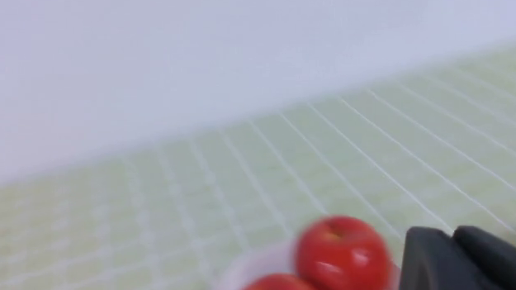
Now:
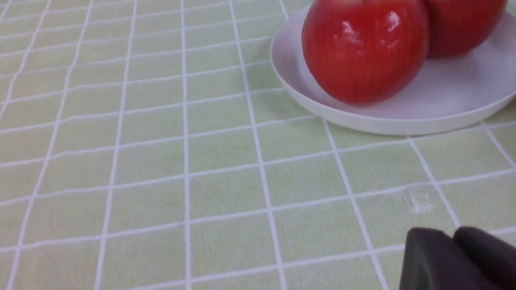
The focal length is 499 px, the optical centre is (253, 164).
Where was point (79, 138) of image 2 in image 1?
out of view
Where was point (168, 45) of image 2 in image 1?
out of view
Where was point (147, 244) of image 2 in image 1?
out of view
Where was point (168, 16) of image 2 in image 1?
[93, 286]
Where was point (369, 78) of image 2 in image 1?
out of view
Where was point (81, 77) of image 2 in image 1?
out of view
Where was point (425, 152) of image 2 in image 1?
out of view
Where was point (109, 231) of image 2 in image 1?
out of view
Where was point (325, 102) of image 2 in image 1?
out of view
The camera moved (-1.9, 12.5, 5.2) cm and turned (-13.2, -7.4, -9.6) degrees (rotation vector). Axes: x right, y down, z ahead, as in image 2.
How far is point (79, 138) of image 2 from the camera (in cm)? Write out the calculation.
Match in image 1: out of view, so can't triangulate
Estimated depth ≈ 36.3 cm
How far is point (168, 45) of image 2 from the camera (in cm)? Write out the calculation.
Match in image 1: out of view, so can't triangulate
Estimated depth ≈ 45.1 cm
